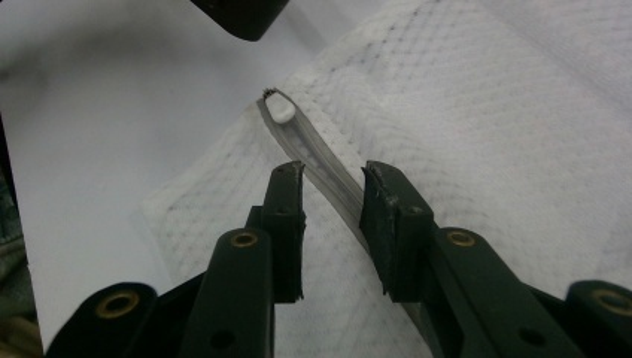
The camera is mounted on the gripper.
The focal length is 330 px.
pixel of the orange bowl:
Orange bowl not visible.
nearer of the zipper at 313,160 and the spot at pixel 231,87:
zipper at 313,160
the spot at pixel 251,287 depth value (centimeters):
5.8
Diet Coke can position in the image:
Not in the image.
